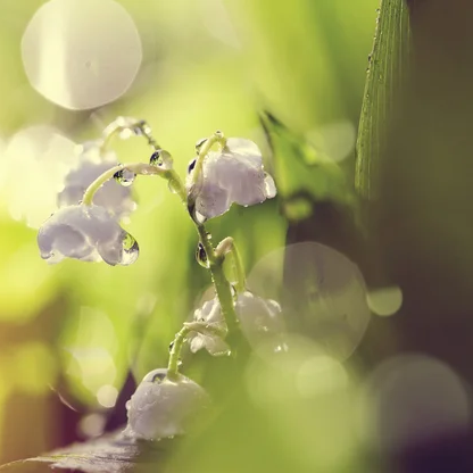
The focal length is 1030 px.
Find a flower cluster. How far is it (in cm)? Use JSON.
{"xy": [117, 247], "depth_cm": 8.2}
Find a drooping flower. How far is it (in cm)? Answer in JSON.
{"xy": [86, 237], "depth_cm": 8.1}
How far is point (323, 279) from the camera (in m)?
0.09
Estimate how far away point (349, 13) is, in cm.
10.2
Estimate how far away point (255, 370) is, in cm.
8.2
